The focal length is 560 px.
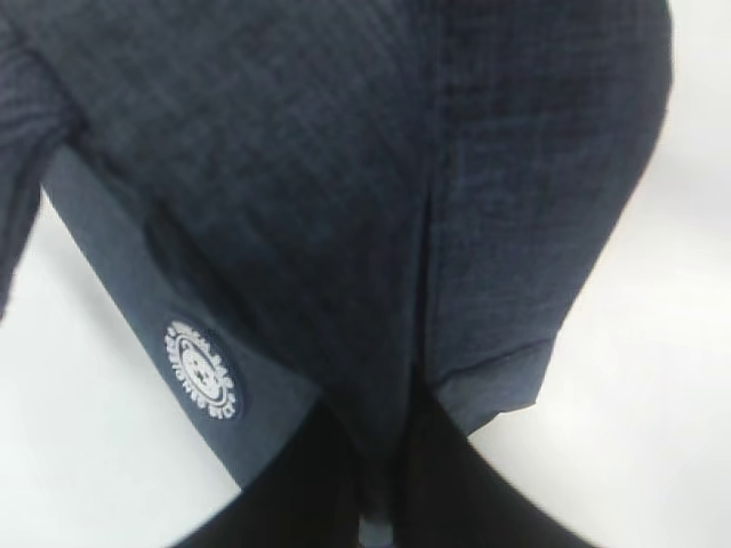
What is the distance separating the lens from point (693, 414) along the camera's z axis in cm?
26.6

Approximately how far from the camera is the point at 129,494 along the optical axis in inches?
9.40

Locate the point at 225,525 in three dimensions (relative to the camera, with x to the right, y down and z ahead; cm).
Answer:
(-1.6, 3.1, 6.5)

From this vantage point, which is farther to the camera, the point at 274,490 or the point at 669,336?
the point at 669,336

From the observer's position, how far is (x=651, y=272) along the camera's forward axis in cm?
29.3

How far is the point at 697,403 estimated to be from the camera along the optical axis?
0.882ft

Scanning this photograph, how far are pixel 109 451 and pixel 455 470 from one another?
214 millimetres

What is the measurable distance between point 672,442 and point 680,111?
19.1 centimetres

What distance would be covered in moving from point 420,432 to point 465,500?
0.061 ft

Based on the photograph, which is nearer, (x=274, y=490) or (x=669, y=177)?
(x=274, y=490)

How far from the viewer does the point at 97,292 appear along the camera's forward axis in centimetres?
27.1

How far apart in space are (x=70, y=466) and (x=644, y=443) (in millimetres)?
254

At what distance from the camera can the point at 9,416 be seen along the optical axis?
24.8 cm

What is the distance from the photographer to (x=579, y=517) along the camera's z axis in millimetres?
246

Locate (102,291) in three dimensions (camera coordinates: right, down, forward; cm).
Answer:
(-12.6, 1.7, 27.1)

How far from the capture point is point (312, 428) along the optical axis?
8.9 centimetres

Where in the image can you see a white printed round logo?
(203,368)
